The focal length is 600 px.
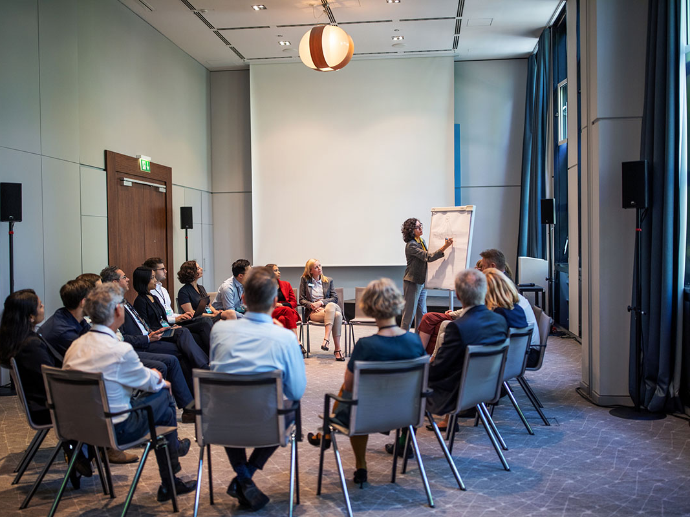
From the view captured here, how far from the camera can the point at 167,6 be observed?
7919 millimetres

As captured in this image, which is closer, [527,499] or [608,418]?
[527,499]

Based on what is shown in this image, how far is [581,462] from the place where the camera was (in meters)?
3.68

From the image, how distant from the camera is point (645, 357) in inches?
182

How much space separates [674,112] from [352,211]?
21.3ft

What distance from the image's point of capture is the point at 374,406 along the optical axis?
2934 mm

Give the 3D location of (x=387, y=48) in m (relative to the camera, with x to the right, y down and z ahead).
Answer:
(0.70, -3.44, 9.82)

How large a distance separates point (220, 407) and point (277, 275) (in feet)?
11.0

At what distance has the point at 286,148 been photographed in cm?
1053

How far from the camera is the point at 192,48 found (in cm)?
982

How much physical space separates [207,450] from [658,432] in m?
3.14

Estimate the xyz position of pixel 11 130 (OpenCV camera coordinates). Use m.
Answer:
(-3.26, -1.26, 5.87)

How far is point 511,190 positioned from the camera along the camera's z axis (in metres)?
10.7

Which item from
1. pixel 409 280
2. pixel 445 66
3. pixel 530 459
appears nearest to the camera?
pixel 530 459

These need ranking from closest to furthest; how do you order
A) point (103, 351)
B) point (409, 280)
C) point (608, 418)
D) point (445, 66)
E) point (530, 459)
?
point (103, 351) → point (530, 459) → point (608, 418) → point (409, 280) → point (445, 66)

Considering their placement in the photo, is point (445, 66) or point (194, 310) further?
point (445, 66)

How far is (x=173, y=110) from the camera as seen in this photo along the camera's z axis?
9508 mm

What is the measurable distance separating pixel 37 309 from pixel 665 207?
4.33m

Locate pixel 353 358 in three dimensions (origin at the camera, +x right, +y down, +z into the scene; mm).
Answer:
(43, 513, 3063)

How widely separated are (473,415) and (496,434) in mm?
727

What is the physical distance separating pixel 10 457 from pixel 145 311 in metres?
1.49

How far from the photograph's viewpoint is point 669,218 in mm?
4464
